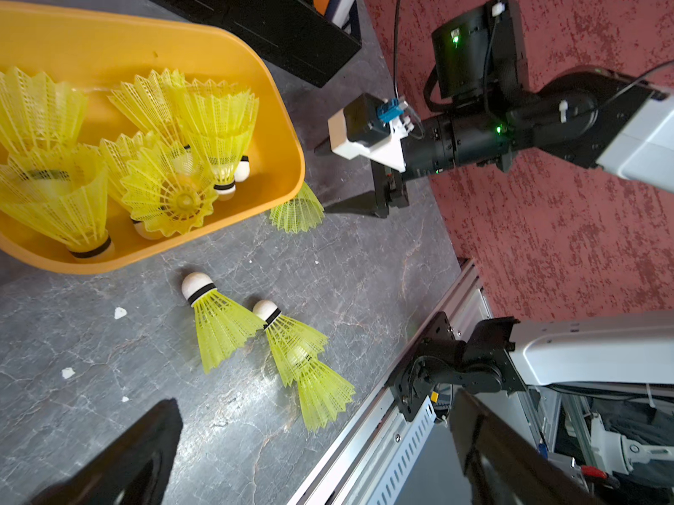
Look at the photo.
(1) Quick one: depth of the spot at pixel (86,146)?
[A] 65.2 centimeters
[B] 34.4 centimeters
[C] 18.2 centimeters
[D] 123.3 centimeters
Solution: [C]
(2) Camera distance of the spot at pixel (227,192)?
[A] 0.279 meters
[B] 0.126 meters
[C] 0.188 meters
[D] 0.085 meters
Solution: [A]
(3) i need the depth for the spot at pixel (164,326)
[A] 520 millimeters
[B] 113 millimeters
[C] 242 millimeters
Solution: [C]
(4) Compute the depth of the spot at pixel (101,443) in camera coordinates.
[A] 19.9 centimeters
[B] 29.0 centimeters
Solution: [A]
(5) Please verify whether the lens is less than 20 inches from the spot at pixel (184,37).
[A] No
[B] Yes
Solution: [B]
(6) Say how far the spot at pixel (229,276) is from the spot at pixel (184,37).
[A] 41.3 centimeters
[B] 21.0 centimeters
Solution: [B]
